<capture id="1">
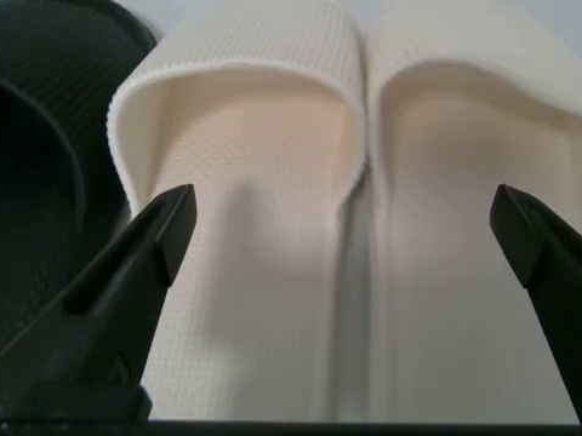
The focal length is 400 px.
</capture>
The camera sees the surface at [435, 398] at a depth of 0.165 m.
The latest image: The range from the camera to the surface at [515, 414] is 0.158 m.
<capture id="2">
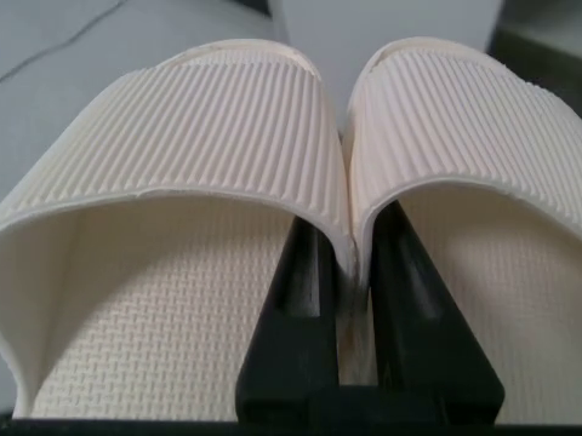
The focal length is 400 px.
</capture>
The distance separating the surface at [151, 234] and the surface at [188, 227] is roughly 0.014 m.
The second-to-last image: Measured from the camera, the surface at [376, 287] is 0.185 m away.
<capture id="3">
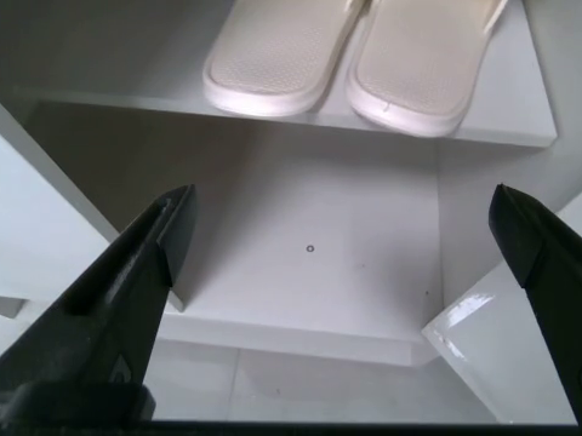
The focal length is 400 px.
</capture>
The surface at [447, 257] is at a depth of 0.407 m.
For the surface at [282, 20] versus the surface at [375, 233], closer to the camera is the surface at [282, 20].
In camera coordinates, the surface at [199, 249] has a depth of 0.467 m.
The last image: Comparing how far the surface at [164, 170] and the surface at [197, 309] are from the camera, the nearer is the surface at [197, 309].
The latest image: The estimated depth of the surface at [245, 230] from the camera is 0.471 m.
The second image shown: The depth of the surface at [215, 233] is 0.149 m.
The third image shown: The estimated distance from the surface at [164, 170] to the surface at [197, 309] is 0.190 m.
